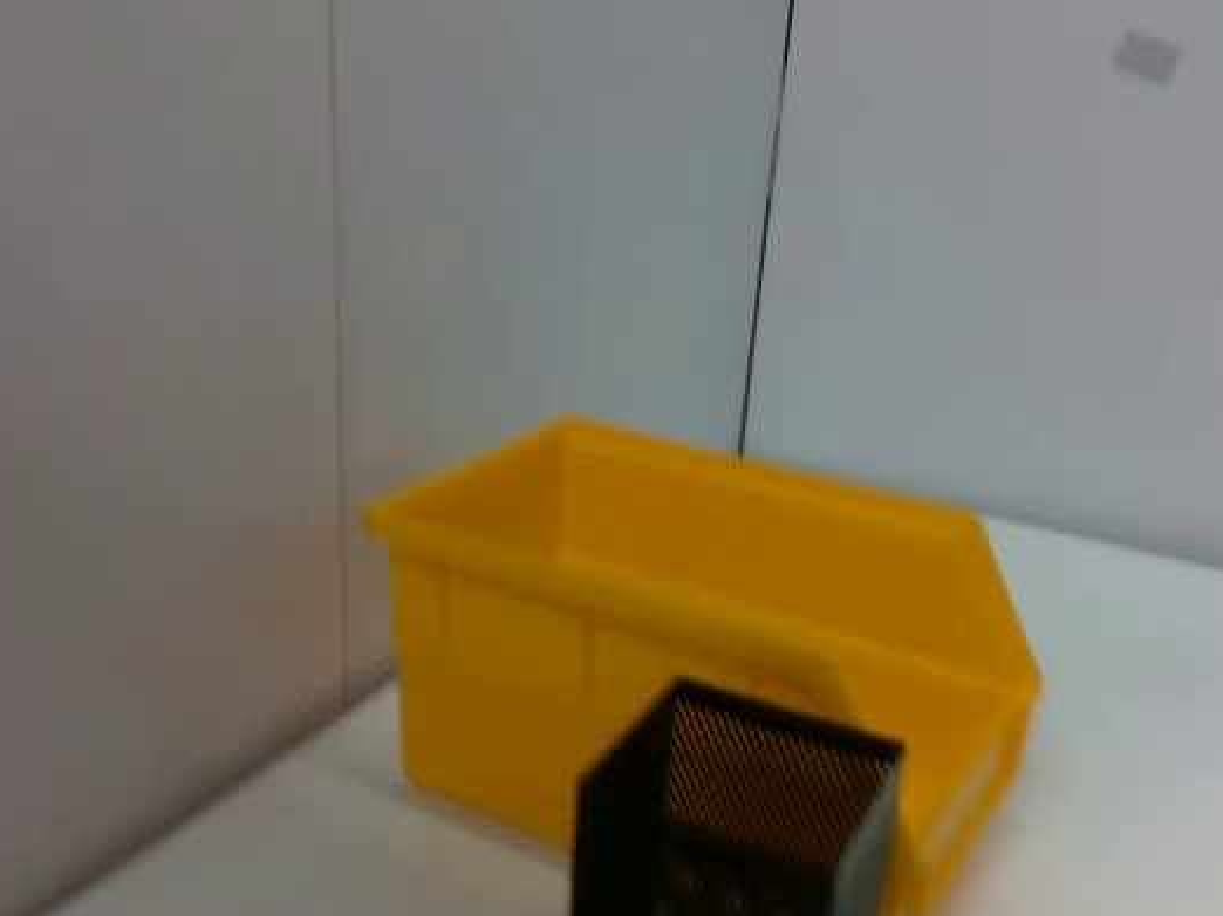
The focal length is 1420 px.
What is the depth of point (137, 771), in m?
0.528
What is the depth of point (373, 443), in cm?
59.8
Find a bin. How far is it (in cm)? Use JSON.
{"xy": [530, 645], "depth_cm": 49.4}
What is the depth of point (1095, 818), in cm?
56.4
